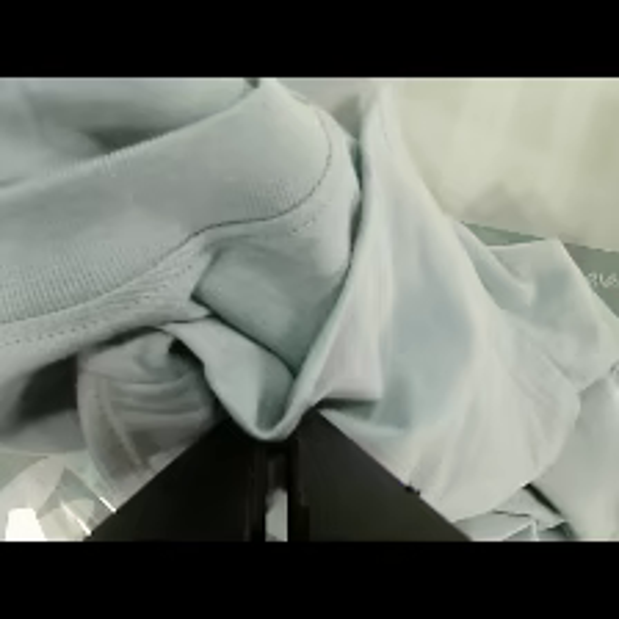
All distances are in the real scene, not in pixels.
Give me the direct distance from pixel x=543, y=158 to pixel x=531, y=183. Roughly 13 mm.
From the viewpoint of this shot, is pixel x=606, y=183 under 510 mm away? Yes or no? Yes.
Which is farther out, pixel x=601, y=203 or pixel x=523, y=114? Pixel x=601, y=203.
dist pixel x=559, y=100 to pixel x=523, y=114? Roughly 29 mm.
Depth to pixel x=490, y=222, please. Roughly 306 mm.
